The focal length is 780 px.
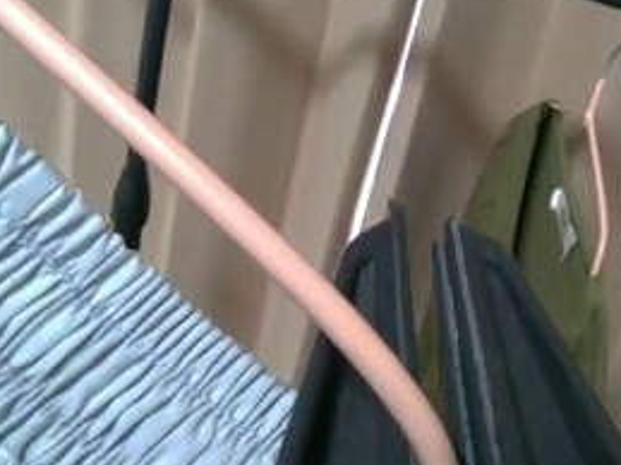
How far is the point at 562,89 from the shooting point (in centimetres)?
63.1

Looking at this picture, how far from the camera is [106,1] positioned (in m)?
0.794

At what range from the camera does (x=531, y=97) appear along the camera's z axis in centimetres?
64.9

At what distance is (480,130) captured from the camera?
0.677m

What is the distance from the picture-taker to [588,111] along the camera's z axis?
0.622m

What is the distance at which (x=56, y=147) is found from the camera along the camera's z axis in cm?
96.1

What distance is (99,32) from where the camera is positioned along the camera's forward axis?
815mm
